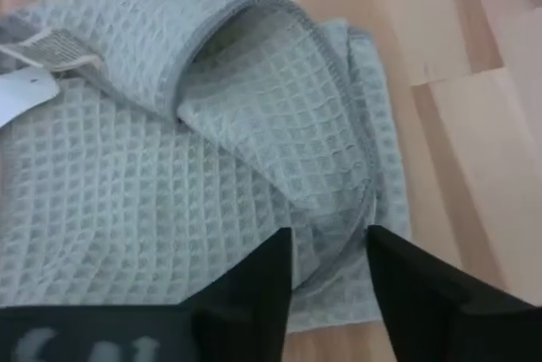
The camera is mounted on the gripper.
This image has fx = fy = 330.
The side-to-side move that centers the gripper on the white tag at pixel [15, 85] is 14.2cm to the left.
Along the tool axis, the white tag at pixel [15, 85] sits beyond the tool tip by 5.9cm.
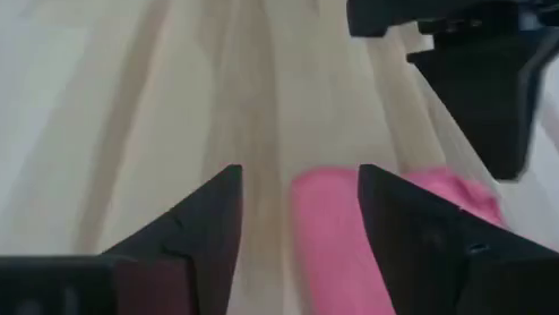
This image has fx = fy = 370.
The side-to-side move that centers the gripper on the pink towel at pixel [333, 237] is 2.7cm to the right.
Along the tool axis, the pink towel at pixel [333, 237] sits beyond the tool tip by 7.4cm.
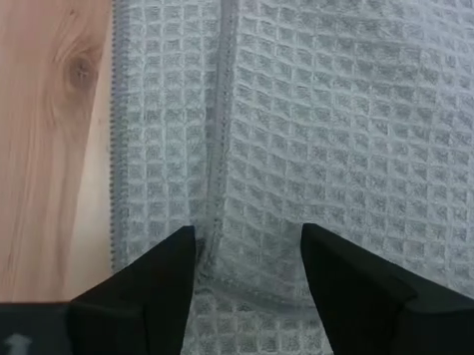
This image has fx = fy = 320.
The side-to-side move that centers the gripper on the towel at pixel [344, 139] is 3.6cm to the right.
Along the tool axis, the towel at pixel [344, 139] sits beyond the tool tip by 1.9cm.
